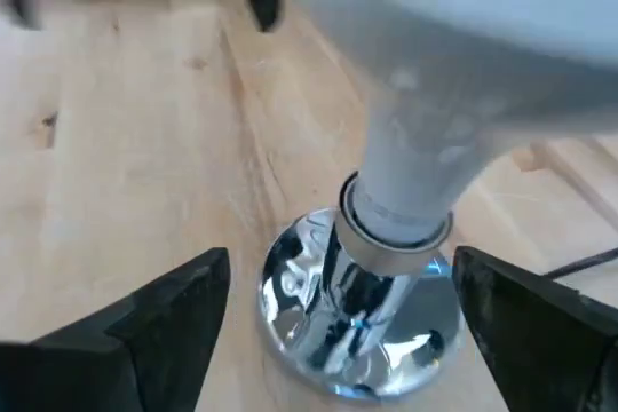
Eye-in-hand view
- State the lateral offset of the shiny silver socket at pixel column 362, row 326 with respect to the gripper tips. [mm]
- right: 11 mm
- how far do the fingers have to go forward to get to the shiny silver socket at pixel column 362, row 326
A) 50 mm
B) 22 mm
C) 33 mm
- C
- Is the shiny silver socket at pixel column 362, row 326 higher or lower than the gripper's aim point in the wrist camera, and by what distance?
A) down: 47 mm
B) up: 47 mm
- A
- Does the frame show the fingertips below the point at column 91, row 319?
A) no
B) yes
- A
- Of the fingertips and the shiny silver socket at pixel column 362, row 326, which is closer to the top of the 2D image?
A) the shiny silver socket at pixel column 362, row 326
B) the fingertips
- B
